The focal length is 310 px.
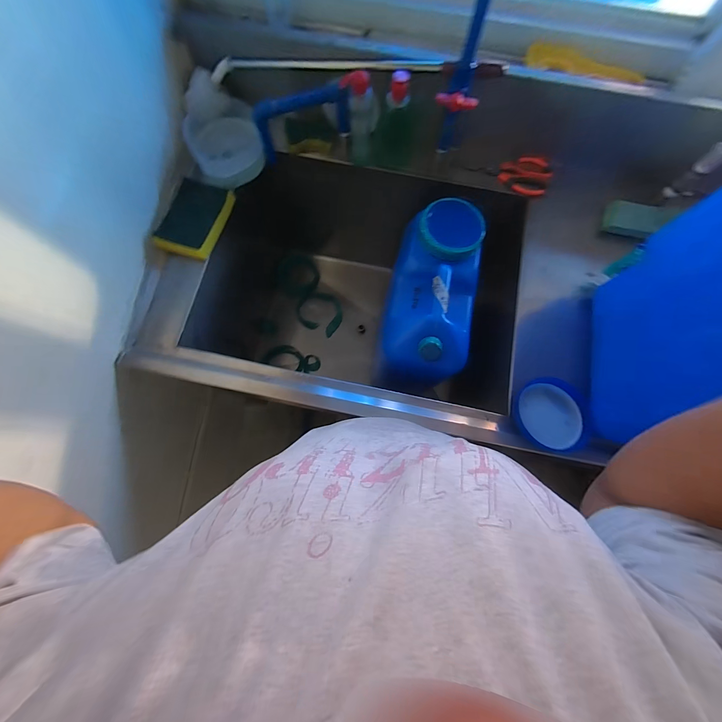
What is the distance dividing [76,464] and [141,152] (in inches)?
20.44

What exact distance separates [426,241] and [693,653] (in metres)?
0.564

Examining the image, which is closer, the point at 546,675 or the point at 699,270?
the point at 546,675

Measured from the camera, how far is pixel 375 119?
597 millimetres

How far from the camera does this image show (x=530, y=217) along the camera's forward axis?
669 millimetres

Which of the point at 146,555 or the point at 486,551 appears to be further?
the point at 146,555

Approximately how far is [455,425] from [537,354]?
250mm

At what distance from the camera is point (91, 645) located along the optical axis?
16.0cm

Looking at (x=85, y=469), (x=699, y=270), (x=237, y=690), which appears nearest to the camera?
(x=237, y=690)

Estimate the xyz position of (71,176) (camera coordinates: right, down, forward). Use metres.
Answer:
(-0.393, -0.250, 0.423)

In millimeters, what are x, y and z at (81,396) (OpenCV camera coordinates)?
(-431, 55, 481)

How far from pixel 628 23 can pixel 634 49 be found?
0.043 m

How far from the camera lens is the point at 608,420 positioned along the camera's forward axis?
19.37 inches

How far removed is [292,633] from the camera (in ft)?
0.512

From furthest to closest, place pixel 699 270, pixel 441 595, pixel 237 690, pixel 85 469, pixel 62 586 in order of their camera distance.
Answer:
1. pixel 85 469
2. pixel 699 270
3. pixel 62 586
4. pixel 441 595
5. pixel 237 690

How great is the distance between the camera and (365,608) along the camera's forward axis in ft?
0.521

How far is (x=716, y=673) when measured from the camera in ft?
0.456

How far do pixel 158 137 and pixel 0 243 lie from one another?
0.340 m

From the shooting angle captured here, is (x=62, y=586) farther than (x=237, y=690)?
Yes

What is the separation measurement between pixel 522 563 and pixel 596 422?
1.467 ft

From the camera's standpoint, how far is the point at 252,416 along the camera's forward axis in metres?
1.175

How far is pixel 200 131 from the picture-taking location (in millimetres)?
626

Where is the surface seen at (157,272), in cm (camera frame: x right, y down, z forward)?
(-37.5, -16.3, 57.6)
